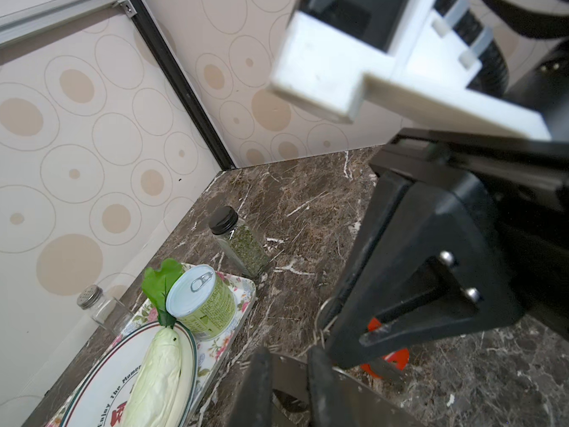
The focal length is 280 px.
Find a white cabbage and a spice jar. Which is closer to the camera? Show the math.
White cabbage: at (149, 404), depth ~ 30.1 cm
Spice jar: at (242, 242), depth ~ 41.0 cm
Depths: 30.1 < 41.0
Closer: white cabbage
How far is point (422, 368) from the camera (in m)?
0.265
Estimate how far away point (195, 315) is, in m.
0.356
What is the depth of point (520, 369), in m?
0.237
